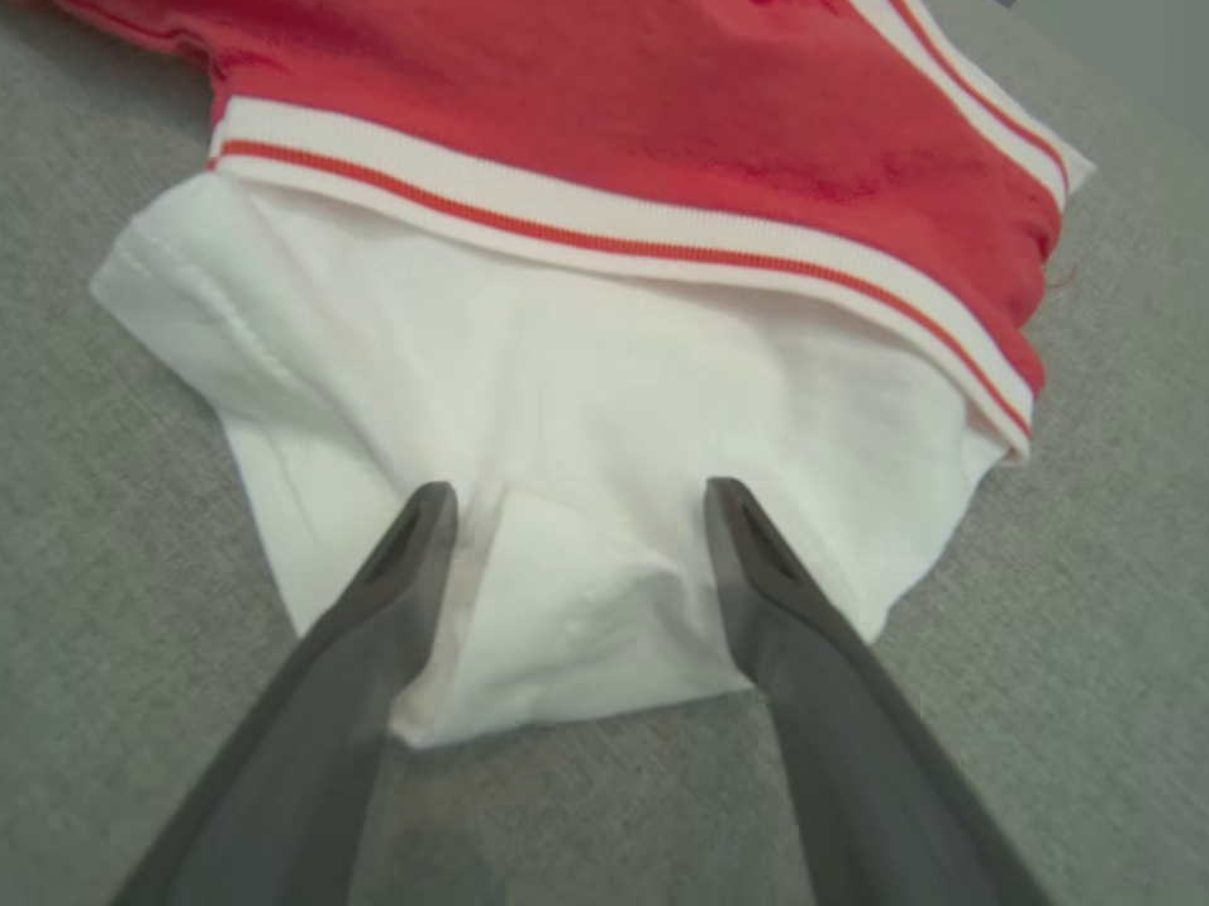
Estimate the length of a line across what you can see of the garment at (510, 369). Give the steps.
True size ≈ 16.5 cm
Edge pixels: (176, 369), (1041, 369)
Size in the image = 1041 - 176 = 865 px
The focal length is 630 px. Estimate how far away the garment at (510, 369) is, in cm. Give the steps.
Depth = focal length * true size / size in the image = 630 * 16.5 / 865 = 12.0 cm
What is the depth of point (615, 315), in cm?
12.4
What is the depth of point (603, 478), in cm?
11.3
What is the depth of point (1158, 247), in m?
0.188
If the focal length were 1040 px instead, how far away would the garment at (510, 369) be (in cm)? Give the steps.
Depth = focal length * true size / size in the image = 1040 * 16.5 / 865 = 19.8 cm
